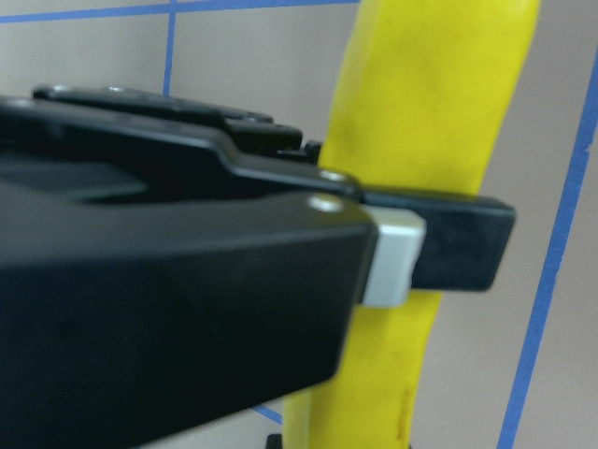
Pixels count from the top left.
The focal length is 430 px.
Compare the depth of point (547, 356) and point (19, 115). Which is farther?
point (547, 356)
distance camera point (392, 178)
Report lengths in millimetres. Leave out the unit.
93
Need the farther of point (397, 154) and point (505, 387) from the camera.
point (505, 387)
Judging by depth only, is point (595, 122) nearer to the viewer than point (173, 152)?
no
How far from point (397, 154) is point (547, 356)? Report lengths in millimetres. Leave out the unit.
288
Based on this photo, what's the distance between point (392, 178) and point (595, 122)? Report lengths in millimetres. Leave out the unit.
262
